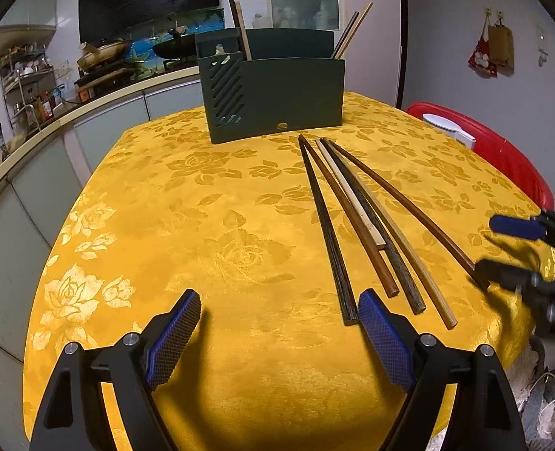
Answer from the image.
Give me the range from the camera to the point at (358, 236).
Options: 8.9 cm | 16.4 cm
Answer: 16.4 cm
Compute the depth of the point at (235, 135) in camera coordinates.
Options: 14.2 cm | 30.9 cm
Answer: 30.9 cm
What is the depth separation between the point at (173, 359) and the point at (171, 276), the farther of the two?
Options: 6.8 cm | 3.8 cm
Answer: 6.8 cm
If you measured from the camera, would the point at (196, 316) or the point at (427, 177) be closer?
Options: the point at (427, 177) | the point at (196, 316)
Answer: the point at (196, 316)
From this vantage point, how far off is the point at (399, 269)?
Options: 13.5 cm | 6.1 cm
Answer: 13.5 cm
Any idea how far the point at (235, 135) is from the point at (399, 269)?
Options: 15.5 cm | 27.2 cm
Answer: 27.2 cm
